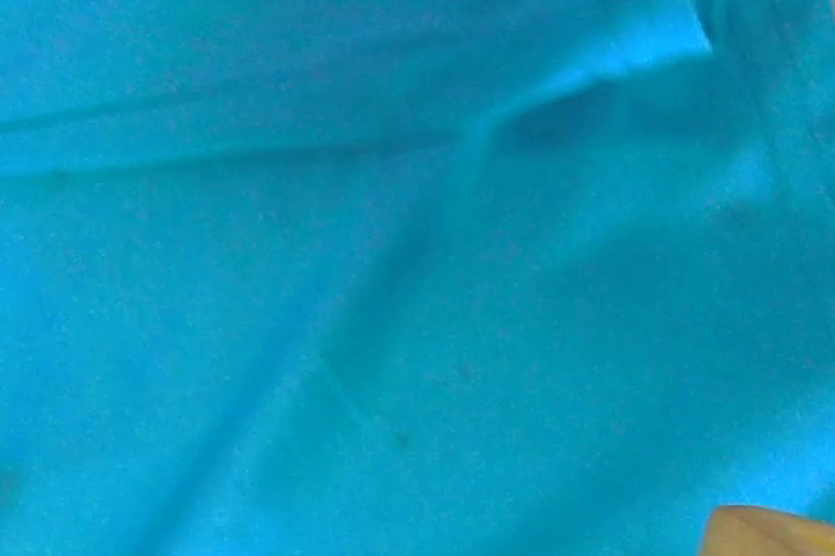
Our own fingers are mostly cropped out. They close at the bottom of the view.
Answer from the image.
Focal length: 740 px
fingertip distance (the smooth teal cloth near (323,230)) (centimetres) = 10
